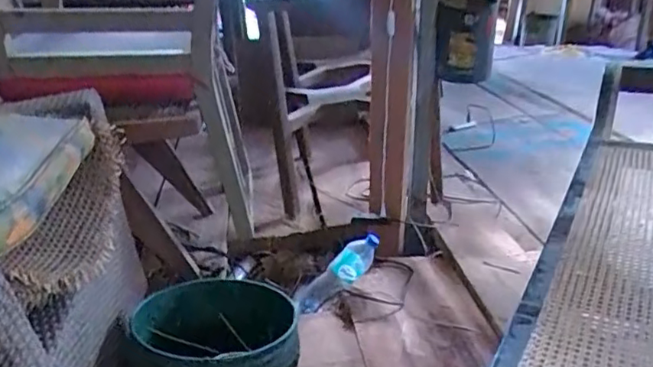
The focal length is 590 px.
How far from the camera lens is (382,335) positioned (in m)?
1.336

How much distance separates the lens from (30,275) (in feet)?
2.630

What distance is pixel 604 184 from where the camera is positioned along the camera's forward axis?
47.87 inches

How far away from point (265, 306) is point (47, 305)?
0.406 metres

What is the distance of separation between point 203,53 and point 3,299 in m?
1.032

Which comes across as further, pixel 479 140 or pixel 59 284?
pixel 479 140

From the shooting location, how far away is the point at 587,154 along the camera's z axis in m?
1.426

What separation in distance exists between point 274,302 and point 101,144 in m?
0.445

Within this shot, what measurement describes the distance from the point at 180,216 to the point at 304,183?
0.449 m

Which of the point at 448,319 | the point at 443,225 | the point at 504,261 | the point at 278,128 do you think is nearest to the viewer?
the point at 448,319

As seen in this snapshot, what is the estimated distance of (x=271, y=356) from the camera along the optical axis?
97.4 centimetres

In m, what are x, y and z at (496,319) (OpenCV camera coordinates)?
(0.401, 0.322, 1.389)

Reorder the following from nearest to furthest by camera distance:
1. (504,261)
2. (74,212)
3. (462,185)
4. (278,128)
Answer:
(74,212)
(504,261)
(278,128)
(462,185)

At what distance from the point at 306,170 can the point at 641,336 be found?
171.3 centimetres

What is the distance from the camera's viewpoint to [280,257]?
181.2cm

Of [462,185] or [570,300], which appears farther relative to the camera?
[462,185]

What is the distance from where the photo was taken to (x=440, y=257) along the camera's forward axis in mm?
1622

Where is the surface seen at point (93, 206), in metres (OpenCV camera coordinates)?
(-0.427, 0.043, 1.081)

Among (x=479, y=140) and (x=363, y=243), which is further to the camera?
(x=479, y=140)

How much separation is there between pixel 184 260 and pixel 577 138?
5.543 ft

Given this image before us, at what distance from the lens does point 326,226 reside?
6.138 ft

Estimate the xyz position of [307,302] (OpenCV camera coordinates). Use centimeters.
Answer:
(-5.0, 31.7, 157.0)

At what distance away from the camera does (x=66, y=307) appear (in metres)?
0.868
